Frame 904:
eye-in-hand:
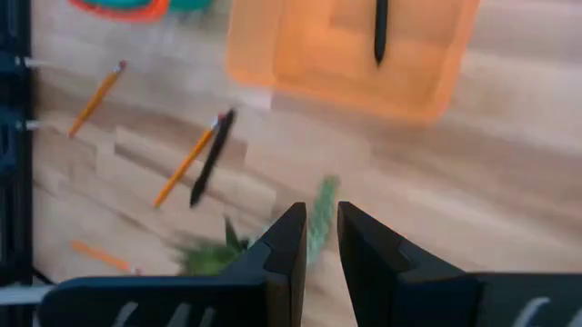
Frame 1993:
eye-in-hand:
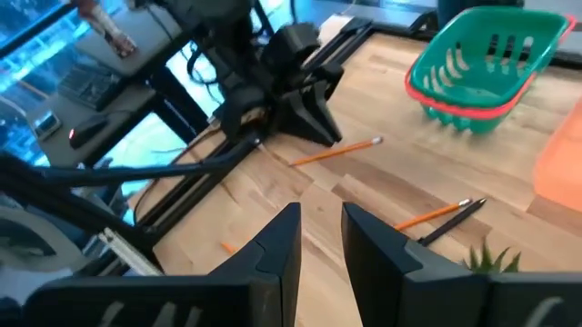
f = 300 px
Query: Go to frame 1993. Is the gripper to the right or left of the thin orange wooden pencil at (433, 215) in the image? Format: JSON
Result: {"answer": "left"}
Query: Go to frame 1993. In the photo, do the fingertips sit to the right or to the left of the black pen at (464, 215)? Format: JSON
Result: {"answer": "left"}
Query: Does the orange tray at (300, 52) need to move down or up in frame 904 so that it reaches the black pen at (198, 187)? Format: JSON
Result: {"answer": "down"}
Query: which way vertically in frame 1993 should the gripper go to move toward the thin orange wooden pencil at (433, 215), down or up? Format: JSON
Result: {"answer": "down"}
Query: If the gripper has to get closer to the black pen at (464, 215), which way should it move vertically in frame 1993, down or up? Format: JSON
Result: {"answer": "down"}
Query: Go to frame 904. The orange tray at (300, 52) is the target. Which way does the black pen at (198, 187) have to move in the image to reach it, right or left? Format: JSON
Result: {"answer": "right"}
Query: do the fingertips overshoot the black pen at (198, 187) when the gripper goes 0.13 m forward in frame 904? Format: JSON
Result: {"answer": false}
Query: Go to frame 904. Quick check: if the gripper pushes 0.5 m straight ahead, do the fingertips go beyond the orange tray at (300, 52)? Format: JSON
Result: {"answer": true}
